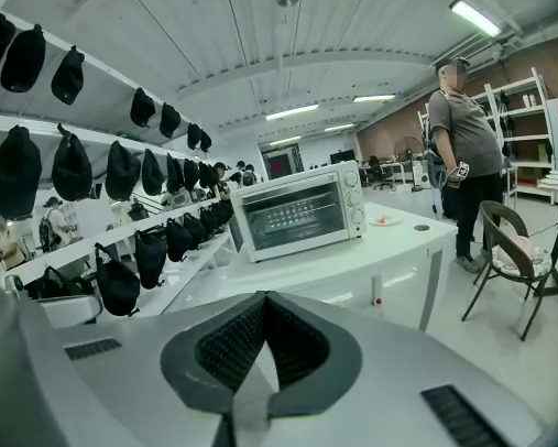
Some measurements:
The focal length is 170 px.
Prompt: is point (253, 122) behind point (127, 195) depth-wise
(Y/N)
Response: Y

Prompt: please estimate depth for point (371, 93)
(in meters) Answer in a sentence.
Response: In camera coordinates, point (371, 93) has a depth of 3.520 metres.

Prompt: Am I right that point (251, 216) is closer to the camera than point (232, 129), or not? (Y/N)
Response: Y

